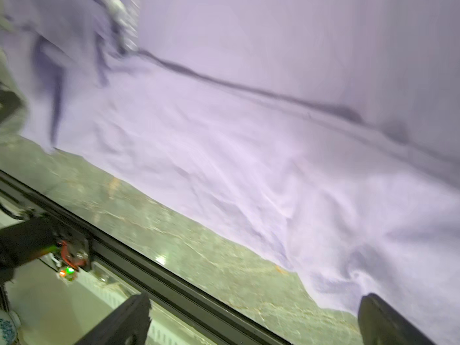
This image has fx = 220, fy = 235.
Lateral offset direction of the fabric near (377, 218) relative to the TCP: left or right? Format: JSON Answer: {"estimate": "right"}
What's the camera depth reading for the fabric near (377, 218) in centimetres? Format: JSON Answer: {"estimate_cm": 17.2}
